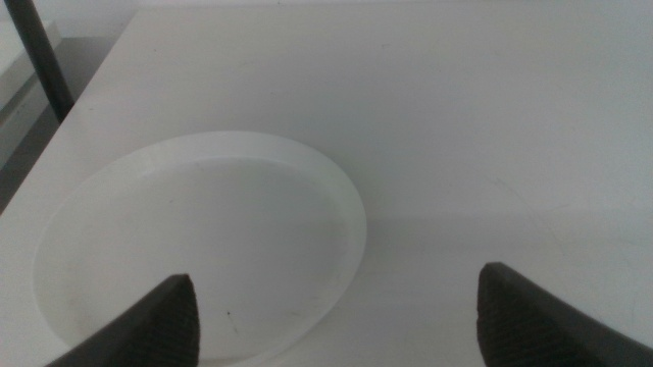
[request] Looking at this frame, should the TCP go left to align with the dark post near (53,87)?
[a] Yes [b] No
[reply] [a]
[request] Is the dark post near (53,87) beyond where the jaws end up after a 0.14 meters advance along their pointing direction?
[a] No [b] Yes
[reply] [b]
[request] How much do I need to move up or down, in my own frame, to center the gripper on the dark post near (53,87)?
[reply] up by 0.001 meters
